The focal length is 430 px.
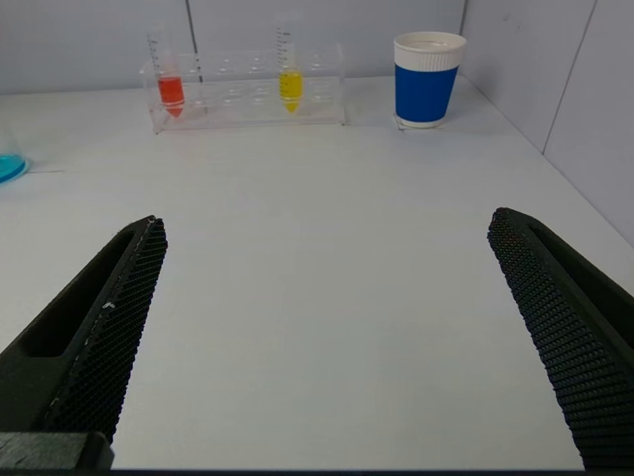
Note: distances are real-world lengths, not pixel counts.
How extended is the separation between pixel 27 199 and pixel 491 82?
1.823 ft

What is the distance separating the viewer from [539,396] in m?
0.236

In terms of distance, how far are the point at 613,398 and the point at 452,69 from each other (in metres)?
0.453

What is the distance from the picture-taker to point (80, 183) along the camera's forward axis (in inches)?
16.86

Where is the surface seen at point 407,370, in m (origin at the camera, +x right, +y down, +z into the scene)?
(0.052, 0.076, 0.250)

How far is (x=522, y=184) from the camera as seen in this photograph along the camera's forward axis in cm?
41.1

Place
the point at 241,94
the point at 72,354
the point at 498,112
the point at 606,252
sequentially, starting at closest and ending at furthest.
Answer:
the point at 72,354, the point at 606,252, the point at 498,112, the point at 241,94

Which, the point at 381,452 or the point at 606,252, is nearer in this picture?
the point at 381,452

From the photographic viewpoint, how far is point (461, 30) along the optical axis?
0.651 meters

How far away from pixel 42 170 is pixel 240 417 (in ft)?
1.261

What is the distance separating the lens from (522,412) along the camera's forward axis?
0.750 feet

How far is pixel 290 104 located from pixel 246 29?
19.4cm

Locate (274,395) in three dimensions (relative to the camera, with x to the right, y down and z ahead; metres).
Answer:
(-0.024, 0.088, 0.237)

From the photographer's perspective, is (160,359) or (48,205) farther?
(48,205)

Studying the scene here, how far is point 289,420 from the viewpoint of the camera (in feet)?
0.739

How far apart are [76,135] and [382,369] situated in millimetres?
479

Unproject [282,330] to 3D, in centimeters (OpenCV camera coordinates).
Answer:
(-2.3, 5.9, 27.4)

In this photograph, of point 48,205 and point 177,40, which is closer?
point 48,205

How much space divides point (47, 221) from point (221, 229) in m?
0.163

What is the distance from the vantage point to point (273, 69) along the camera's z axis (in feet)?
2.176

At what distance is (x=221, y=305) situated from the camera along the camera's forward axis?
0.292 metres

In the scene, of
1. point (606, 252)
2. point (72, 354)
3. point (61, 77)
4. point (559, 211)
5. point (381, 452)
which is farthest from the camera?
point (61, 77)

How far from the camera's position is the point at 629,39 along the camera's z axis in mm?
332
